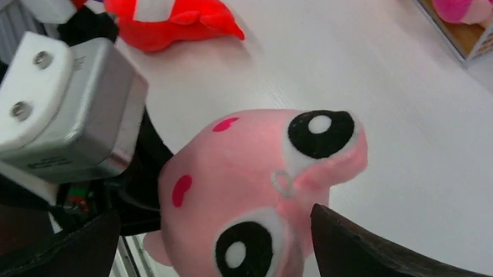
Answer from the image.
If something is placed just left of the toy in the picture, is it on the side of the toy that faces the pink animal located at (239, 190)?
No.
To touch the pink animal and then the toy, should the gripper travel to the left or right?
Left.
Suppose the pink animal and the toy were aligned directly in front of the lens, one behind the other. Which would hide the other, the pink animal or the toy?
The pink animal.
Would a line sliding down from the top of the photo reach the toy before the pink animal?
Yes.
